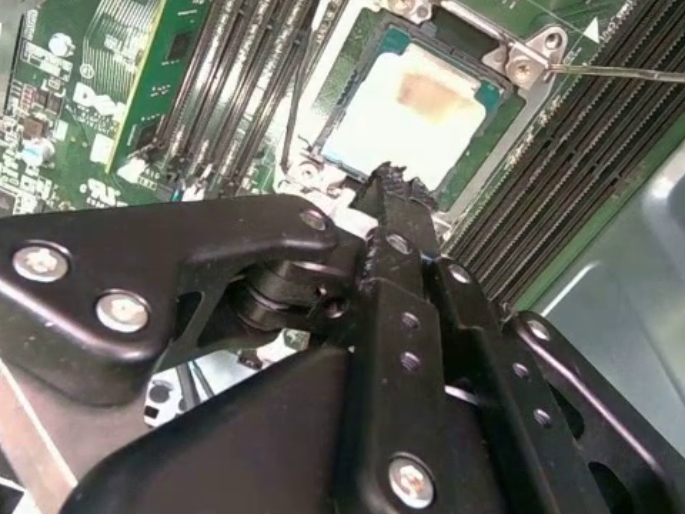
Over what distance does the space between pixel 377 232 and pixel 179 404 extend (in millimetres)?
223

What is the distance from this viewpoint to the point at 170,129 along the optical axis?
0.682ft

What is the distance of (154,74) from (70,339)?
13.3 cm

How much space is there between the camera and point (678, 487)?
9.0 cm

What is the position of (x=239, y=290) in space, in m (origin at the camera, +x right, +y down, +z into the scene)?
(-0.020, 0.006, 0.109)

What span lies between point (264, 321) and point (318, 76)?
0.116 metres

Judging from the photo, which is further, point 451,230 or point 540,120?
point 451,230

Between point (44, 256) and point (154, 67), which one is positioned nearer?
point (44, 256)

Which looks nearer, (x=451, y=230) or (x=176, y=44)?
(x=176, y=44)

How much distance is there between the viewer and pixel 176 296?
0.254ft

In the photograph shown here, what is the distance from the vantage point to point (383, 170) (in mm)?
165

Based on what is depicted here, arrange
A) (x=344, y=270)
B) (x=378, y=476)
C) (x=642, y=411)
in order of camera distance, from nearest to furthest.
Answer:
(x=378, y=476) < (x=344, y=270) < (x=642, y=411)

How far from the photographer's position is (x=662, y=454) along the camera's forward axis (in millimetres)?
98

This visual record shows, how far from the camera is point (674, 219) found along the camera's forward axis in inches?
7.66

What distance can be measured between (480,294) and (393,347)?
46mm

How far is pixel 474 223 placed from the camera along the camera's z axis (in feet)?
0.734

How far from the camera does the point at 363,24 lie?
18.6 cm

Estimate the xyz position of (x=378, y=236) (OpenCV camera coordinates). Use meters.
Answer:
(0.008, -0.005, 0.126)

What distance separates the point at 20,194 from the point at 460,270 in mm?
194

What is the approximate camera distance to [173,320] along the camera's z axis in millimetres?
74

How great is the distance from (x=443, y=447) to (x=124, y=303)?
4.3 cm

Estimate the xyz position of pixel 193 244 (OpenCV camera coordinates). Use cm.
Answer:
(-2.3, -0.2, 8.8)

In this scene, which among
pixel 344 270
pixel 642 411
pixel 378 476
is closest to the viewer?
pixel 378 476
